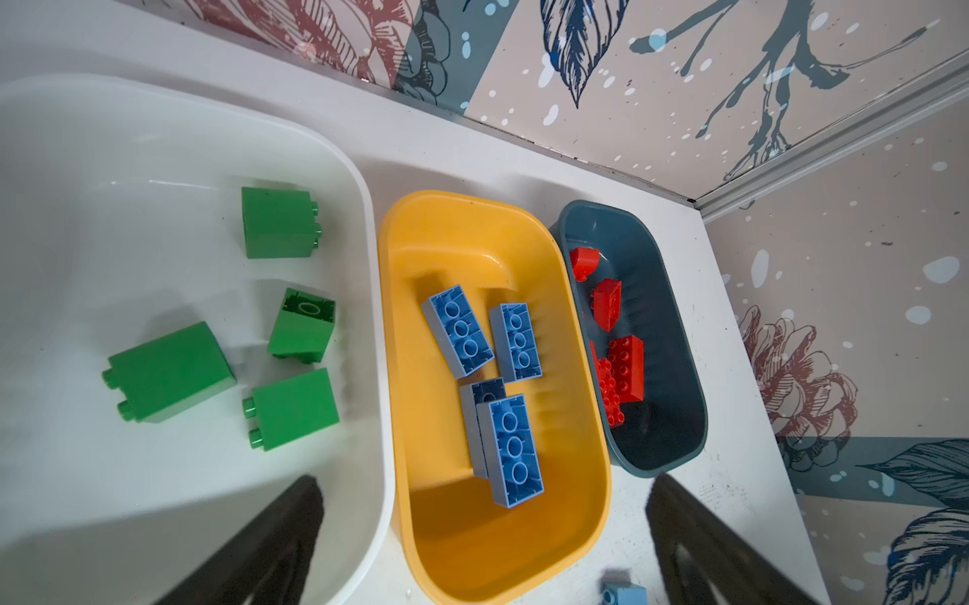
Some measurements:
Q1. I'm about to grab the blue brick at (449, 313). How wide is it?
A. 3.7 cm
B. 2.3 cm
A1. A

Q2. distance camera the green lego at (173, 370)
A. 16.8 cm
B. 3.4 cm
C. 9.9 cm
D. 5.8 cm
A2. A

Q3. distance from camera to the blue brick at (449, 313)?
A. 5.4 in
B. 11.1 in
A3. B

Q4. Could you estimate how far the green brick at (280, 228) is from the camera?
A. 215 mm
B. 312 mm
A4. A

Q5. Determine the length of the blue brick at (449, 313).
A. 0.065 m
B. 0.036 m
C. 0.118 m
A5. A

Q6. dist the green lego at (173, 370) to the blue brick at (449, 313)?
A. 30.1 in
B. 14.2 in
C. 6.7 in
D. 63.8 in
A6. C

